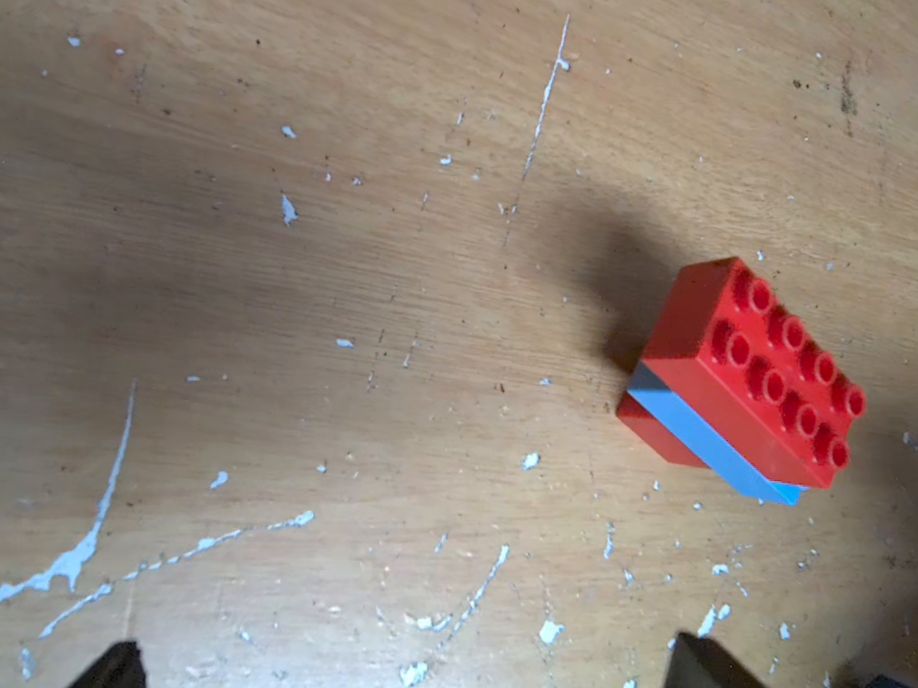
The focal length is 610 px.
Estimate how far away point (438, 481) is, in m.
0.190
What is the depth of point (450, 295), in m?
0.195
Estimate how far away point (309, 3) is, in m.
0.179
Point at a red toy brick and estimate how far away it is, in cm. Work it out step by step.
Position in the image: (733, 352)
Endpoints: (671, 292), (849, 455)
Apparent span = √((849 − 671)² + (455 − 292)²) = 241 px
Actual span ≈ 7.0 cm
Depth = focal length × actual span ÷ apparent span = 610 × 7.0 ÷ 241 = 17.7 cm
